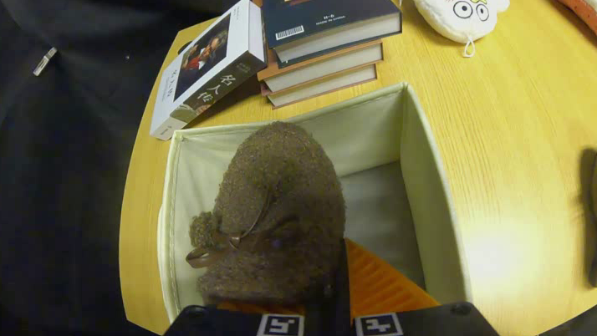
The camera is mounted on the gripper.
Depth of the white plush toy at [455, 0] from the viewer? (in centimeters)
That's 27 cm.
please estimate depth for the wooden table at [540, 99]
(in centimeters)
27 cm, roughly.
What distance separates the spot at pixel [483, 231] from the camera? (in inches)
It's about 10 in away.
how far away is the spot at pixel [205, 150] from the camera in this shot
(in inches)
Roughly 9 in.
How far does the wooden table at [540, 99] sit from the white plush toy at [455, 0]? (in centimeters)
Around 21 cm.
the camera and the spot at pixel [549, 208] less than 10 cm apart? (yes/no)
no
